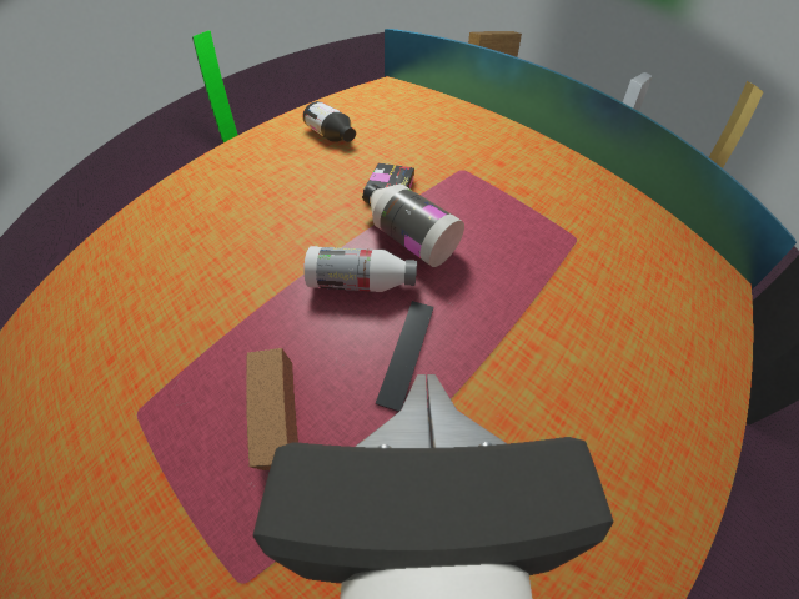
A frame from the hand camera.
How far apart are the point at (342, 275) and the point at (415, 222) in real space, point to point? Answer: ~10.7 centimeters
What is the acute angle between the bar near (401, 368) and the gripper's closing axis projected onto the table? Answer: ~73 deg
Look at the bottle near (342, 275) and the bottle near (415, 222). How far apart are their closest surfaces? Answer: ~1.1 centimeters
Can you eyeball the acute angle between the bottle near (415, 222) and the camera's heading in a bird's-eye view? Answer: ~47 deg
